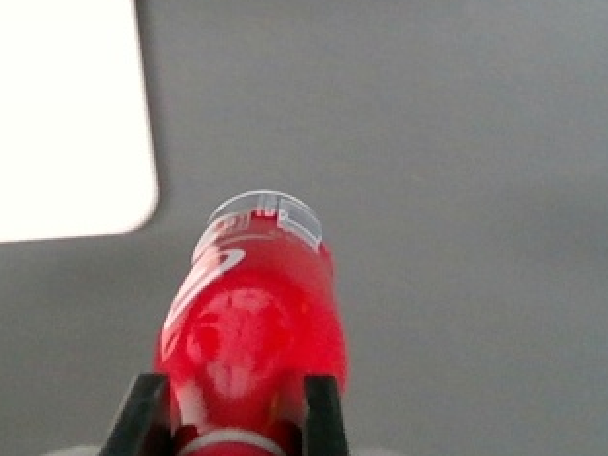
What's the camera depth reading for the bottle near <246, 314> in mm? Format: JSON
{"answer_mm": 166}
Tell me the distance from the camera to the spot at pixel <188, 115>. Measure in mm. Format: JSON
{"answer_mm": 555}
Tell me how far it is between the bottle near <246, 314> and the spot at pixel <131, 355>. Measure in mm. Format: JSON
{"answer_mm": 458}
distance from the spot at pixel <188, 115> to the spot at pixel <73, 22> in mm? Format: JSON
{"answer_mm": 110}
Depth of the spot at pixel <158, 32> from the viewer in mm? Format: JSON
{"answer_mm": 541}
How far is the spot at pixel <73, 22> from where the picture was taken in mm? Format: JSON
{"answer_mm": 540}
What's the camera depth reading for the spot at pixel <211, 191> in mm? Format: JSON
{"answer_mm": 567}
